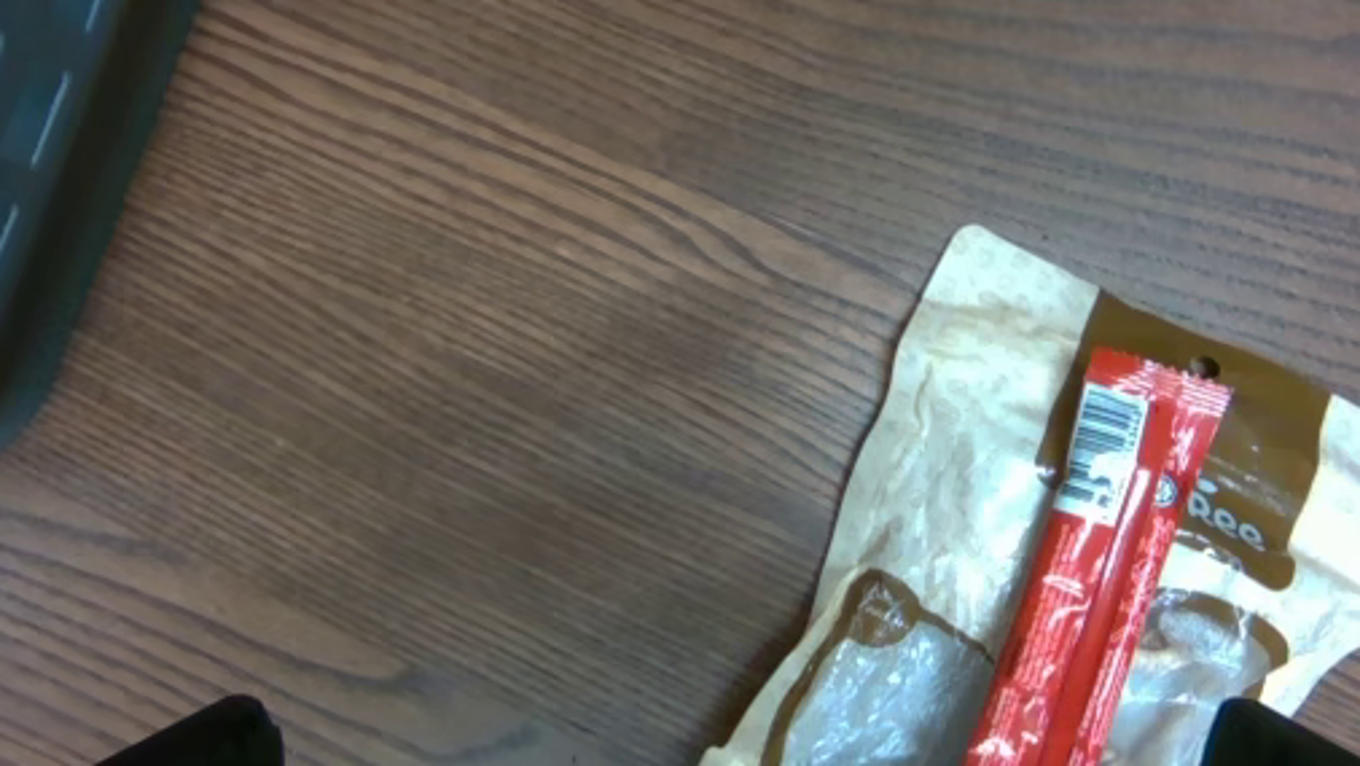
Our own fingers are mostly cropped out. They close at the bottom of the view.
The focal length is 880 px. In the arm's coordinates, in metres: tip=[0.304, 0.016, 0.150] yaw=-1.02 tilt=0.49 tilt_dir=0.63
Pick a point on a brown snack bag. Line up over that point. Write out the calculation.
Brown snack bag: pixel (1302, 573)
Where the gripper would land: (749, 575)
Error right in the image ≈ 0.143 m
Error up in the image ≈ 0.006 m
Image right, in the arm's axes = (cos(yaw), sin(yaw)) = (cos(-1.02), sin(-1.02)) = (0.523, -0.852)
Image up, in the arm's axes = (-sin(yaw), cos(yaw)) = (0.852, 0.523)
Move = error right · image right + error up · image up = 0.143 · (0.523, -0.852) + 0.006 · (0.852, 0.523) = (0.080, -0.119) m
Goal = tip + move = (0.304, 0.016) + (0.080, -0.119) = (0.384, -0.103) m
Length of the move = √(0.080² + (-0.119)²) = 0.143 m
Lined up before the move (within 0.02 m)? 0.143 ≥ 0.02, so no
